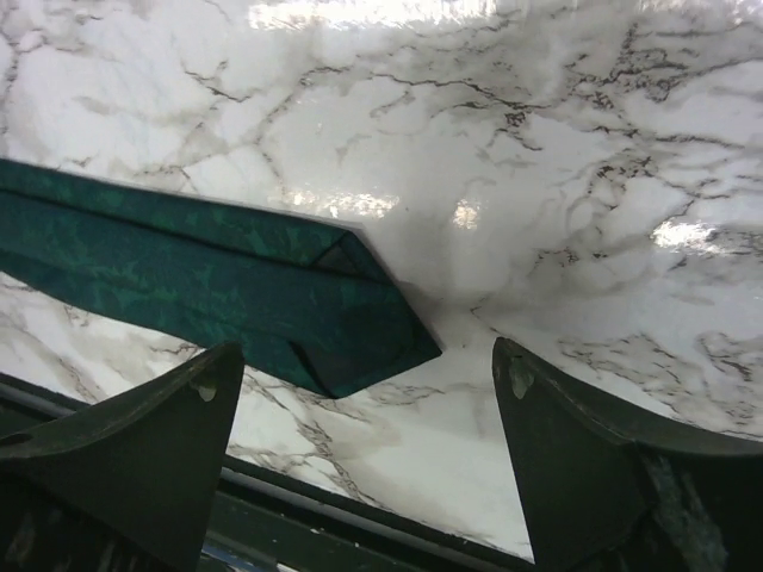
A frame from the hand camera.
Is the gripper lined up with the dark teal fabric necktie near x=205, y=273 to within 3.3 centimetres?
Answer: nope
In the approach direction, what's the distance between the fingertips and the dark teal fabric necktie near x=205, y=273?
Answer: 5.1 centimetres
